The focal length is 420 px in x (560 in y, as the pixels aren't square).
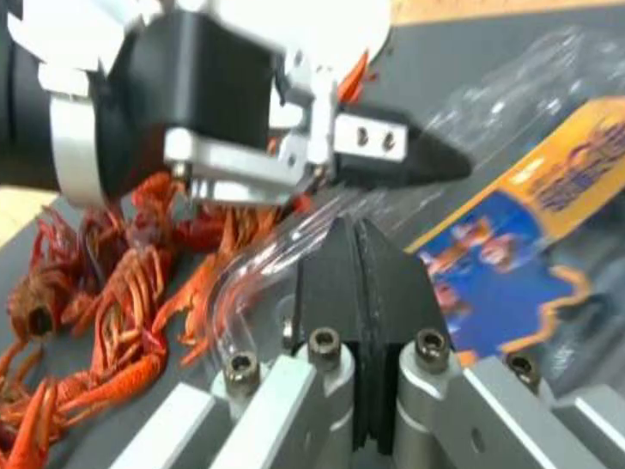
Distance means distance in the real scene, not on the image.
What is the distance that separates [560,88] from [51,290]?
1.006 ft

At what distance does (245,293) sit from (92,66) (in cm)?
11.7

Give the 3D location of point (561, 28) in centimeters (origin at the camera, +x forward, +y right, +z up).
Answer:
(28.6, 17.3, 10.7)

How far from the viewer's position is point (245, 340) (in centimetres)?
19.8

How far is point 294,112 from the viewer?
5.35 inches

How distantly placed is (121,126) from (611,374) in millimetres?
166

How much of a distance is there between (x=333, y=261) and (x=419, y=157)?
0.208 feet

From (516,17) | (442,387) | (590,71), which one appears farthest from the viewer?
(516,17)

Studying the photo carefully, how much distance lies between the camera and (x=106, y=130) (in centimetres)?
12.6

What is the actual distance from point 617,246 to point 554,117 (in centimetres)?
8.7

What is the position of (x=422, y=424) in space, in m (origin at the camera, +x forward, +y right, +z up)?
(0.087, 0.023, -0.030)

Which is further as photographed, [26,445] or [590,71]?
[590,71]

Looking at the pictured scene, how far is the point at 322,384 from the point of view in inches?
3.27

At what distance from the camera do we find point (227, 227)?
0.779ft

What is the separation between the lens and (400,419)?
9.1cm

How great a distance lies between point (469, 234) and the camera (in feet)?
0.578

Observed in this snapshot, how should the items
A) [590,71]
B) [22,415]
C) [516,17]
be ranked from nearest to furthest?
[22,415], [590,71], [516,17]

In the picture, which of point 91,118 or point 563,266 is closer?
point 91,118

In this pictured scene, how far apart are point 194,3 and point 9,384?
0.575 feet

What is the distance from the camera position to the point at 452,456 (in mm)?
82

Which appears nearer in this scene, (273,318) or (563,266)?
(563,266)

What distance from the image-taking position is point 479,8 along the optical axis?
0.351m

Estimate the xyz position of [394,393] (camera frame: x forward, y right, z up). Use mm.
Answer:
(95, 19, -27)
